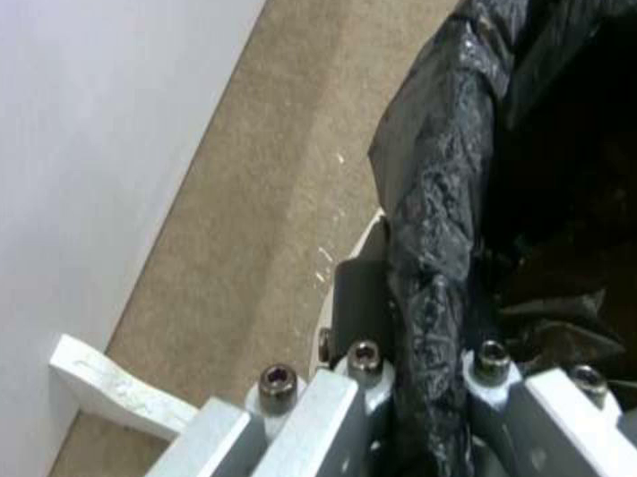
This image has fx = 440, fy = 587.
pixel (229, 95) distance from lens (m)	0.69
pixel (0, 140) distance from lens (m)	0.30
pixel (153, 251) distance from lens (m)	0.57
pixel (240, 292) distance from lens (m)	0.56
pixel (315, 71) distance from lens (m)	0.74
